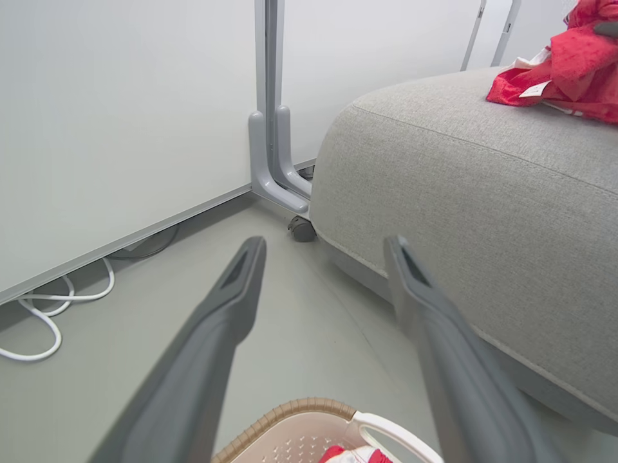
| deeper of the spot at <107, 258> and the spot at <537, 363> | The spot at <107, 258> |
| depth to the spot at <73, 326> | 52 cm |
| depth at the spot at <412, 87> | 45 cm |
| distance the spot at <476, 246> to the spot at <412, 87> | 26 cm |
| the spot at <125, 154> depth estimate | 51 cm |
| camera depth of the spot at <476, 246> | 34 cm |
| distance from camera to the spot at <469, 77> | 50 cm |
